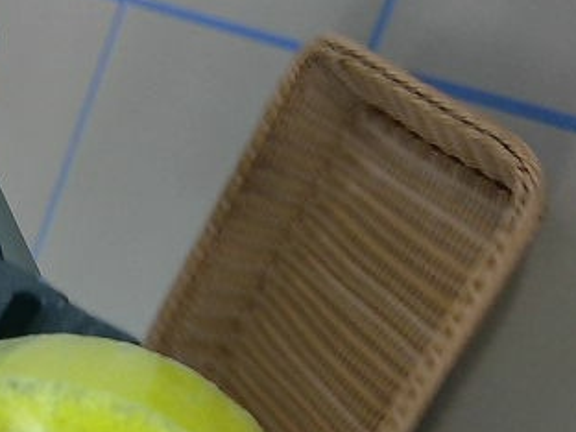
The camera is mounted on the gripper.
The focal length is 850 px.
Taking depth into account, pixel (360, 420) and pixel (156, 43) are 21.9 inches apart.
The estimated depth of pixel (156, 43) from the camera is 39.6 inches.
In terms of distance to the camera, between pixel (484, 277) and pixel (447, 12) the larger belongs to pixel (447, 12).
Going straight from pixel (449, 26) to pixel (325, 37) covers 3.9 inches.
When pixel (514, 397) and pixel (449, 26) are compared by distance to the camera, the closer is pixel (514, 397).
